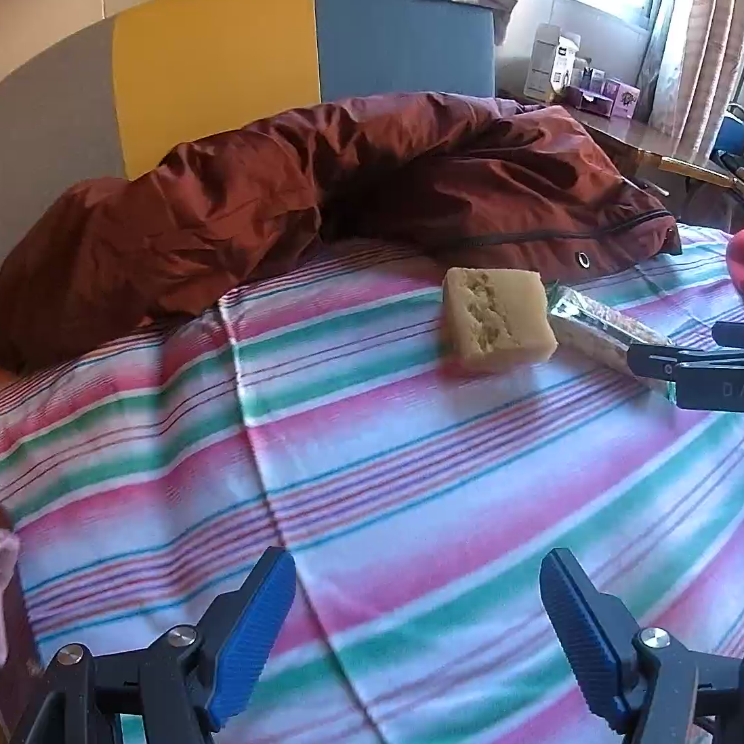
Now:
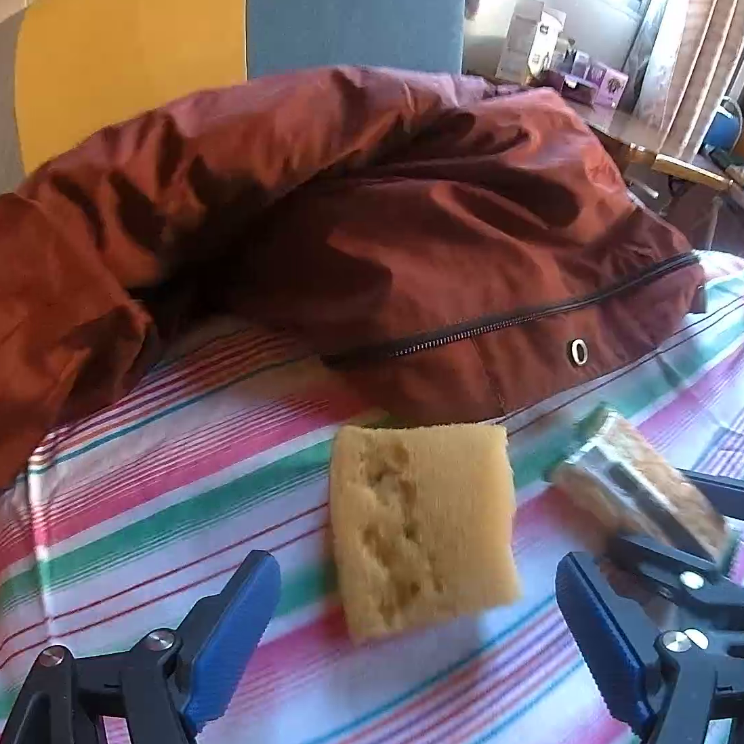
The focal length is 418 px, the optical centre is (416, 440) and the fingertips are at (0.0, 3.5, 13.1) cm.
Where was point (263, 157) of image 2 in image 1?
[397, 138]
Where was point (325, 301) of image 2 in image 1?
[432, 218]
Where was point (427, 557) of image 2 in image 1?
[503, 319]
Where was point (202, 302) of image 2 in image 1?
[344, 225]
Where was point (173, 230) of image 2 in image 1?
[340, 173]
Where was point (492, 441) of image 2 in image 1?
[534, 277]
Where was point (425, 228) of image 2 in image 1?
[488, 184]
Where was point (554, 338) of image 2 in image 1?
[566, 250]
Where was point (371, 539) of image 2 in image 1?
[472, 309]
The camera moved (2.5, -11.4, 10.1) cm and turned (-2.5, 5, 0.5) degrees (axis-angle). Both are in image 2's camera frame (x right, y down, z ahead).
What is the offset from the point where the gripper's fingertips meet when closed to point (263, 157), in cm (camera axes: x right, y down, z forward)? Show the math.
Same point in image 1: (397, 138)
Lens distortion: too large to triangulate
Depth by eye ≈ 13.3 cm
Right of the camera ≈ -6.2 cm
Down from the camera ≈ -11.5 cm
From the fingertips = (right, down, depth) - fingertips = (-6.2, -11.5, 13.3) - (0.0, 3.5, 13.1) = (-6.2, -15.0, 0.2) cm
Would the fingertips close on that exact spot? no
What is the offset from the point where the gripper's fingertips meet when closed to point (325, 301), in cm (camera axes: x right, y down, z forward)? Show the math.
Same point in image 1: (432, 218)
Lens distortion: too large to triangulate
Depth by eye ≈ 16.4 cm
Right of the camera ≈ -3.8 cm
Down from the camera ≈ -5.7 cm
From the fingertips = (right, down, depth) - fingertips = (-3.8, -5.7, 16.4) - (0.0, 3.5, 13.1) = (-3.8, -9.2, 3.3) cm
Would the fingertips close on that exact spot? no
